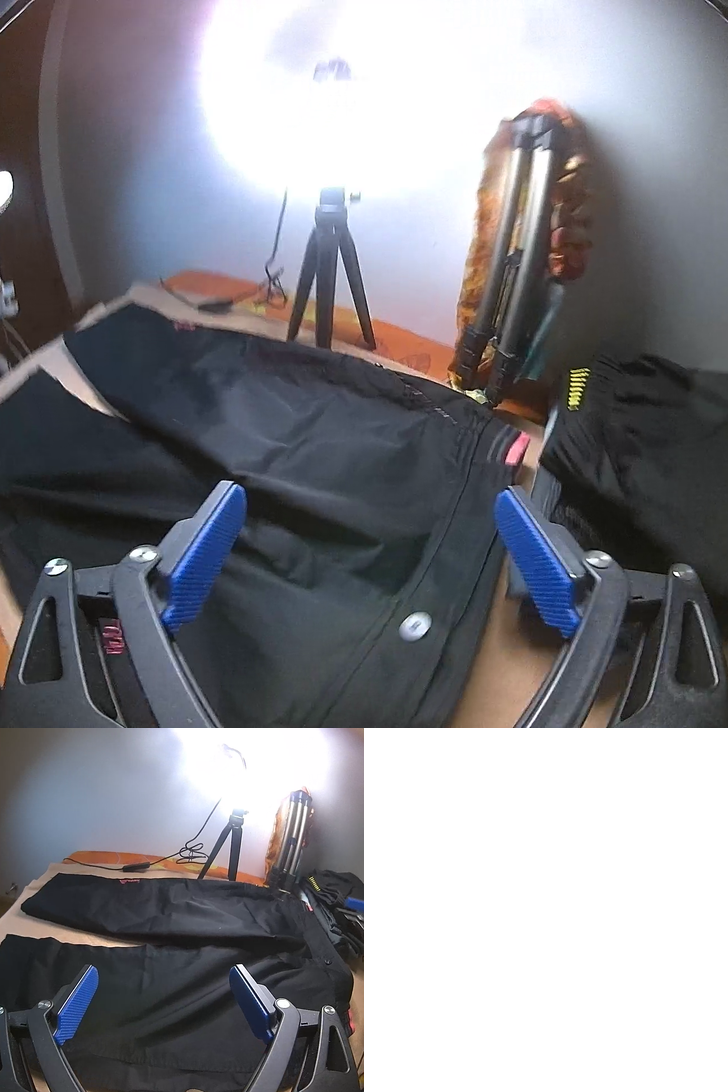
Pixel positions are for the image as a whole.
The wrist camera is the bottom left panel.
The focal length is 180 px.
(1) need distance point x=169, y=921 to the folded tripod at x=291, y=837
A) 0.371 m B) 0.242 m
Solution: A
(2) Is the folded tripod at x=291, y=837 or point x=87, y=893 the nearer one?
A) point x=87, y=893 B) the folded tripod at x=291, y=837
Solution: A
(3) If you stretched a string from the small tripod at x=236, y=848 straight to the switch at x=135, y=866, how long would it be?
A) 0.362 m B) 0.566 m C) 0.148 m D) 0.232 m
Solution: D
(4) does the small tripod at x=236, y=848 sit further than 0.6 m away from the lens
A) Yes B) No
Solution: B
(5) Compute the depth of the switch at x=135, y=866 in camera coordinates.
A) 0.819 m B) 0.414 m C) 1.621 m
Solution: B
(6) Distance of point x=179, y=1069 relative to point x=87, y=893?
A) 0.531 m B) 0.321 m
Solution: B
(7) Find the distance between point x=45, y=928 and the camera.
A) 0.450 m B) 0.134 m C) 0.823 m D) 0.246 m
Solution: D
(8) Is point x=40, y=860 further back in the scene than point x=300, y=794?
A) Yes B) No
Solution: A
